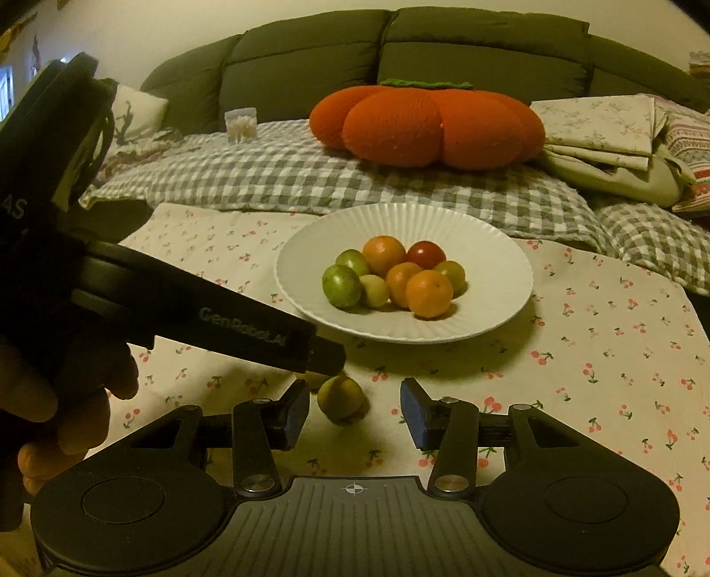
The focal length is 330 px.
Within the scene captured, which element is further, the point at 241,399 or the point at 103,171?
the point at 103,171

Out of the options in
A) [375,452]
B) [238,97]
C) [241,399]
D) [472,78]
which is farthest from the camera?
[238,97]

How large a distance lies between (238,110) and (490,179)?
546 millimetres

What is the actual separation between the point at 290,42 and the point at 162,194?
2.410 ft

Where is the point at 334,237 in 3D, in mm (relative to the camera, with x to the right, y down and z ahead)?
(-21, -68, 320)

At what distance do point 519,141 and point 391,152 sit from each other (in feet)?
0.549

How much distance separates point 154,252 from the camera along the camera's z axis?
0.387 m

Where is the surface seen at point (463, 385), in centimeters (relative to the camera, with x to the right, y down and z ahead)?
(7.1, 5.2, 20.7)

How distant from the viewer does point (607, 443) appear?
0.510ft

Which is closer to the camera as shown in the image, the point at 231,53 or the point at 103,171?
the point at 103,171

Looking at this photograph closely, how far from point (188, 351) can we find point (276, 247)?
160 millimetres

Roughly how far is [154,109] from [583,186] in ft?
4.536

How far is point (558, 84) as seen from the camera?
22.31 inches

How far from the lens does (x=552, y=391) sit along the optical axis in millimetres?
195

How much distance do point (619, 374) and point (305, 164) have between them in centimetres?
45.4

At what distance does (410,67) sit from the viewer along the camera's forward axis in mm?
727

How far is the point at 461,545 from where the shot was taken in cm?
4.1

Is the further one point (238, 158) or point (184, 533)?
point (238, 158)

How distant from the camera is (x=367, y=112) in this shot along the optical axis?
0.361 m

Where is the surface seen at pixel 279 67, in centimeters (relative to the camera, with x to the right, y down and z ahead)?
(-24.3, -76.4, 83.3)

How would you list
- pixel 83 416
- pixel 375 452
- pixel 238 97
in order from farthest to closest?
pixel 238 97
pixel 375 452
pixel 83 416

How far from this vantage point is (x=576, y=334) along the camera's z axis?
23.6 centimetres

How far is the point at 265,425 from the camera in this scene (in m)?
0.087
